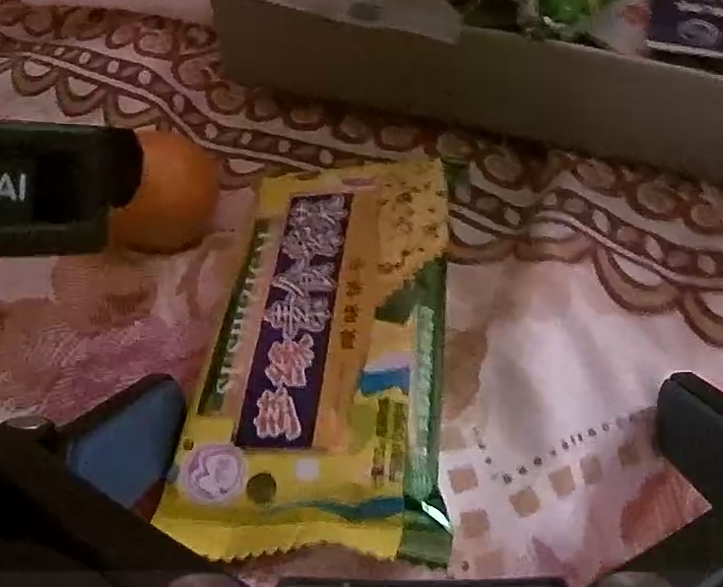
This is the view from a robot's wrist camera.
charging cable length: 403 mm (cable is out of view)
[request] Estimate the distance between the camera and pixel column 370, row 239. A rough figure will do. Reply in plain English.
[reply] Approximately 18 centimetres.
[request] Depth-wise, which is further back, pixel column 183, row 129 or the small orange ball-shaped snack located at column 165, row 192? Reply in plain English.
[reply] My answer is pixel column 183, row 129.
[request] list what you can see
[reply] snack packet, round orange object, patterned cloth, pale box with packets, black and blue gripper parts
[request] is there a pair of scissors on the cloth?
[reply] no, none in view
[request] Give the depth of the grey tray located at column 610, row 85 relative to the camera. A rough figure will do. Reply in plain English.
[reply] About 17 centimetres.
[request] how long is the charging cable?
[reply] 403 mm
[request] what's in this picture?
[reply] A gripper's view of a yellow and green snack packet on a patterned pink cloth, with a round orange object and a pale box behind it.
